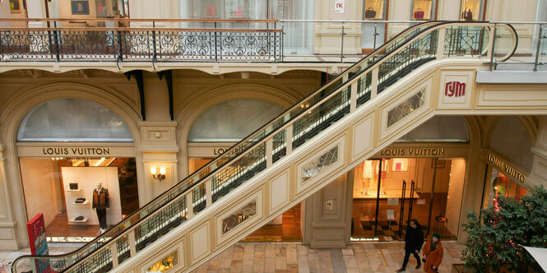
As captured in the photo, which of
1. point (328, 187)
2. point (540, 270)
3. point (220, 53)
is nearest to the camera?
point (540, 270)

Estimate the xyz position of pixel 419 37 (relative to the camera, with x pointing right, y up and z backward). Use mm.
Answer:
(2306, 1570, -6852)

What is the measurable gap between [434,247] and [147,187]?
6.41 metres

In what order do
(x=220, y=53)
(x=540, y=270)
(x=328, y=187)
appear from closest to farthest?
(x=540, y=270), (x=220, y=53), (x=328, y=187)

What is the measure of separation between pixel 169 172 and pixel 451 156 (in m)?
6.66

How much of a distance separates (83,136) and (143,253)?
4146mm

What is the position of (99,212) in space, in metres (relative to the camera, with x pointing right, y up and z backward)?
(-4.29, -1.88, -10.70)

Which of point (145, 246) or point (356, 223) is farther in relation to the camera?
point (356, 223)

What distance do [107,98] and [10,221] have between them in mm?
3880

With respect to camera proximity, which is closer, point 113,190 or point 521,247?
point 521,247

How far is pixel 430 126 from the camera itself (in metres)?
10.2

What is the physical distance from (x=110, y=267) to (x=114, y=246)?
19.7 inches

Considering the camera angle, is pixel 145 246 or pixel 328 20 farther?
pixel 328 20

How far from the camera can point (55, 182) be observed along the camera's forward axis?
35.1 feet

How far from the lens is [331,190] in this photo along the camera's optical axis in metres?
10.2

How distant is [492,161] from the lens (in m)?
9.76

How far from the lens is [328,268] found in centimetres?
978

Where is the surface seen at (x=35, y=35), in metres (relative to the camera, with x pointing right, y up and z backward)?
(-4.78, 2.03, -8.70)

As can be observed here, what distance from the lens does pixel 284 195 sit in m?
6.98

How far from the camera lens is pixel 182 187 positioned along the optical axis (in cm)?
887

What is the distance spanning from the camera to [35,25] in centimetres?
877

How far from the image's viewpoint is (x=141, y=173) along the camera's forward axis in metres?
10.0

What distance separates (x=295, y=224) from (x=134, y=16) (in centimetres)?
624
